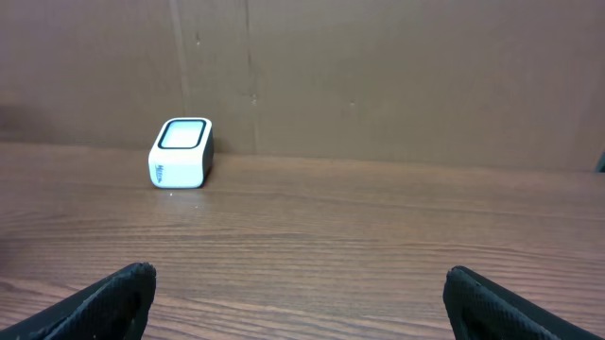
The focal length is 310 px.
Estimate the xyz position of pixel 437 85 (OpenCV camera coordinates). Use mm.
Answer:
(242, -147, 538)

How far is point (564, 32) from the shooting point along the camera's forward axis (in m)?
0.475

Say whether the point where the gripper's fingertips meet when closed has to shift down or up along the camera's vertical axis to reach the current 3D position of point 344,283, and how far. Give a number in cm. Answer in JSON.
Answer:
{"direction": "down", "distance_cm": 8.8}

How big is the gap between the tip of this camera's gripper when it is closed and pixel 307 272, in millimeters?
261

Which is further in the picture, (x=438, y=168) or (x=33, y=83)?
(x=33, y=83)

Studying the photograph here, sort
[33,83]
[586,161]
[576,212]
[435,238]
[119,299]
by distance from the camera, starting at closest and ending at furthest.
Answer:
[119,299] → [435,238] → [576,212] → [586,161] → [33,83]

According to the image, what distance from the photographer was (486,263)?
0.351 meters

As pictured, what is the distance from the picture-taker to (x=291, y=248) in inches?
14.85

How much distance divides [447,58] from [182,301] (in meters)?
0.532

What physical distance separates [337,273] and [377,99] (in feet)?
1.135

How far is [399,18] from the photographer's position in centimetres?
50.4

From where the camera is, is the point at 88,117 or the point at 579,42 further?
the point at 88,117

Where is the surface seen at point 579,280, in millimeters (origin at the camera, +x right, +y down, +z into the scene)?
(299, 121, 327)

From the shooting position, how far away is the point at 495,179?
53.5cm

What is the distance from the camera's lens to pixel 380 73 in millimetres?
544

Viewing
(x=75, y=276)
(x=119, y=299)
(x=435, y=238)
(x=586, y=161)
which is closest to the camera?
(x=119, y=299)

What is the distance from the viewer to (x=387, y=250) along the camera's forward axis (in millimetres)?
374

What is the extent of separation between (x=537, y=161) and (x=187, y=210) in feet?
2.045

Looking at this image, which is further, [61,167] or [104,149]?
[104,149]

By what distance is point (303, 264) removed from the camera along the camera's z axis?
0.353 m

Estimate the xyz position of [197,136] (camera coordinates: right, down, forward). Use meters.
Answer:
(-0.178, -0.056, 0.529)

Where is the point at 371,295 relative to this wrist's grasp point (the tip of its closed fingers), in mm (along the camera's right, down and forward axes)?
(73, 95, 219)

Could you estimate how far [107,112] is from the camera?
26.29 inches

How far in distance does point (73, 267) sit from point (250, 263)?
20.3cm

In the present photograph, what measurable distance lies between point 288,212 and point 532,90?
1.514ft

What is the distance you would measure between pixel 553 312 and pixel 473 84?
1.226 feet

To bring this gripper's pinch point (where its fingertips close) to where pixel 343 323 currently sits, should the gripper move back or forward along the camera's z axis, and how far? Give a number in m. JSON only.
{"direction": "forward", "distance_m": 0.189}
